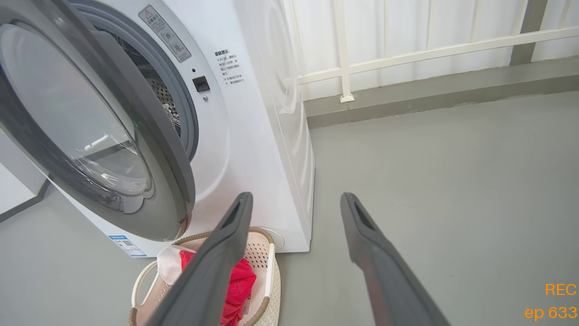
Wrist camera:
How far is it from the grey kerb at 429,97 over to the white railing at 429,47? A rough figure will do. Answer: 29 cm
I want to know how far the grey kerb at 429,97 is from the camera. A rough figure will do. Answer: 109 cm
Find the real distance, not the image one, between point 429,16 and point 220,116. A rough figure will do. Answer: 127 cm
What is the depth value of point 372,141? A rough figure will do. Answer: 103 cm
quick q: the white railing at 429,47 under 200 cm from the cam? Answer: yes
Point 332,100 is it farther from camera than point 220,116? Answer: yes
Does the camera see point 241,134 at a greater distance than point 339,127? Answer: no
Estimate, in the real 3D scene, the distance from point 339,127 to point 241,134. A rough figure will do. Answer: 93 cm
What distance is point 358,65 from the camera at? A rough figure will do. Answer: 121 cm
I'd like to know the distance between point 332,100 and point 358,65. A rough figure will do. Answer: 23 cm
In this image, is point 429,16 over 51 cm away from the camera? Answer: yes
